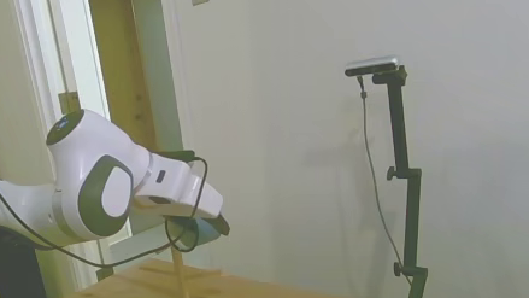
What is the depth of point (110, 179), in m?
0.626
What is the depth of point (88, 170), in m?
0.624
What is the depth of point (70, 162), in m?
0.622
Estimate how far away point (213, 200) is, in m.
0.738
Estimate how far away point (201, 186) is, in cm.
72.3
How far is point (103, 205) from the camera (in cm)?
61.3
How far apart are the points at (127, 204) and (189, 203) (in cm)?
10.4
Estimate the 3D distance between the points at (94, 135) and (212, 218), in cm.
25.5
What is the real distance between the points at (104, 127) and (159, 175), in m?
0.111
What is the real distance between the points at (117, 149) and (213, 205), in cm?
17.3
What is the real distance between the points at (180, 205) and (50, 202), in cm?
20.4
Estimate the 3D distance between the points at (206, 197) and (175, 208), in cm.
7.3
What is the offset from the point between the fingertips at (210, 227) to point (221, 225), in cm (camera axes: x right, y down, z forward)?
2.0, -0.7, -5.6
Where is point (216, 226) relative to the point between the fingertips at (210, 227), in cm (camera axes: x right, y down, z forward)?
1.2, -0.5, -6.3
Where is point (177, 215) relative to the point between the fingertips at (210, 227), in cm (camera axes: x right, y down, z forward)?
-6.0, -2.3, -1.1
